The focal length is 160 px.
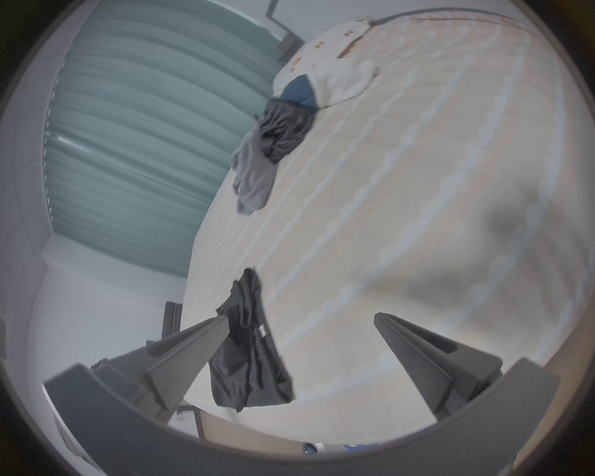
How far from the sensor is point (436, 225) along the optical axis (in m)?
0.11

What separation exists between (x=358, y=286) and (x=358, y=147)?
19.0cm

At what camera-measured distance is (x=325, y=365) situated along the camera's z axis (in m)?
0.14

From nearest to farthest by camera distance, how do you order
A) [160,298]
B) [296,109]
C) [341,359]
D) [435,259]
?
[435,259] → [341,359] → [296,109] → [160,298]

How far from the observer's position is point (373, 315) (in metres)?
0.13

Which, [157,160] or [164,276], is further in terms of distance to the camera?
[164,276]

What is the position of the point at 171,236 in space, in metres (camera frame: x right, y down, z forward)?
(-1.626, -0.029, 1.743)

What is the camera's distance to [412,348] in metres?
0.05

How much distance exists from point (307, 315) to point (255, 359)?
0.442ft

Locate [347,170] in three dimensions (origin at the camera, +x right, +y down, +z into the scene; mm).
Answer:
(70, -95, 210)

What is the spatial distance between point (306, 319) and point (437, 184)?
204 mm

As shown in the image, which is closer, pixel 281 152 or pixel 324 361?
pixel 324 361

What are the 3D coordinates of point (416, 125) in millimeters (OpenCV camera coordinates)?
(145, -138, 141)

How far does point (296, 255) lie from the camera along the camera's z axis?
0.24m

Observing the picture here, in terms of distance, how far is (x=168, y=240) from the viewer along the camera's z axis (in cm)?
176.0

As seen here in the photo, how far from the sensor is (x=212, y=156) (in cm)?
131.2

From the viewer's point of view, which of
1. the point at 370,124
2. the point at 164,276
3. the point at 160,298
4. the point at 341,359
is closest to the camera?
the point at 341,359

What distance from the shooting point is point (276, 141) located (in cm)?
36.3

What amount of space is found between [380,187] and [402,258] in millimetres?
84

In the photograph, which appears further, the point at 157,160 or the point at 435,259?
the point at 157,160

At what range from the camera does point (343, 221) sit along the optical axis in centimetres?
19.2

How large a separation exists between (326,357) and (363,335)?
0.05 m

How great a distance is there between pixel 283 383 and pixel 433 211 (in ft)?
0.84
